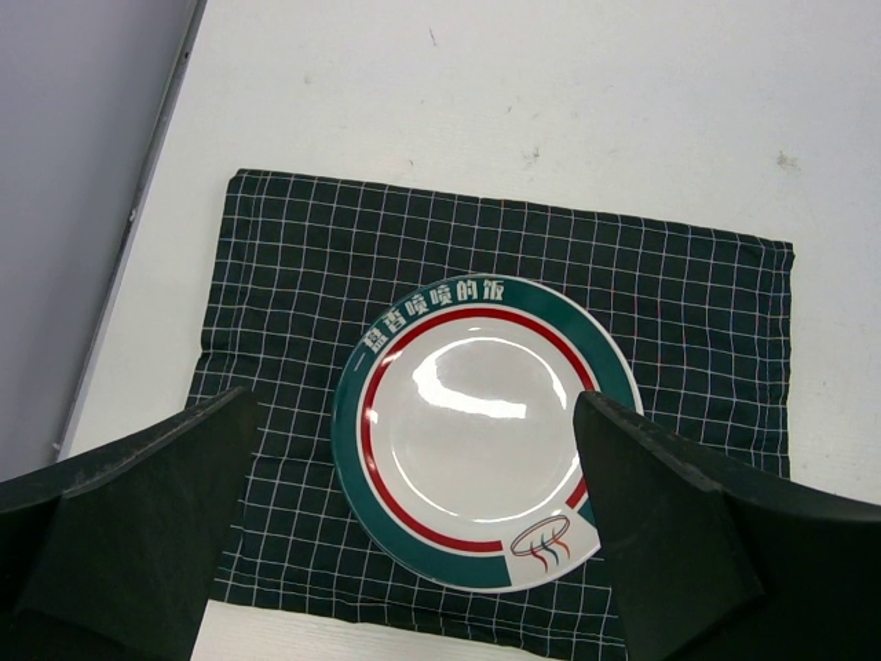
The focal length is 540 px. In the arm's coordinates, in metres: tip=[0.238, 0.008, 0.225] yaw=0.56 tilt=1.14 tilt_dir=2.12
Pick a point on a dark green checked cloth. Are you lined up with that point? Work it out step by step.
Dark green checked cloth: pixel (317, 254)
Going straight down, the gripper lands at: (424, 445)
Offset right in the picture: about -0.077 m
Offset up in the picture: about 0.132 m
Picture right, in the arm's axes = (cos(yaw), sin(yaw)) = (cos(0.56), sin(0.56)) = (0.847, 0.531)
Picture up, in the arm's axes = (-sin(yaw), cos(yaw)) = (-0.531, 0.847)
Move = offset right * picture right + offset up * picture up = -0.077 * (0.847, 0.531) + 0.132 * (-0.531, 0.847) = (-0.135, 0.071) m
New position = tip + move = (0.238, 0.008) + (-0.135, 0.071) = (0.103, 0.079) m
Length of the move = sqrt((-0.135)^2 + 0.071^2) = 0.153 m
Lined up (within 0.02 m)? 0.153 >= 0.02, so no
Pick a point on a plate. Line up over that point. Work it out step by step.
Plate: pixel (463, 382)
Going straight down, the gripper lands at: (424, 445)
Offset right in the picture: about 0.025 m
Offset up in the picture: about 0.042 m
Picture right, in the arm's axes = (cos(yaw), sin(yaw)) = (cos(0.56), sin(0.56)) = (0.847, 0.531)
Picture up, in the arm's axes = (-sin(yaw), cos(yaw)) = (-0.531, 0.847)
Move = offset right * picture right + offset up * picture up = 0.025 * (0.847, 0.531) + 0.042 * (-0.531, 0.847) = (-0.001, 0.049) m
New position = tip + move = (0.238, 0.008) + (-0.001, 0.049) = (0.237, 0.057) m
Length of the move = sqrt((-0.001)^2 + 0.049^2) = 0.049 m
Lined up already (within 0.02 m)? 0.049 >= 0.02, so no
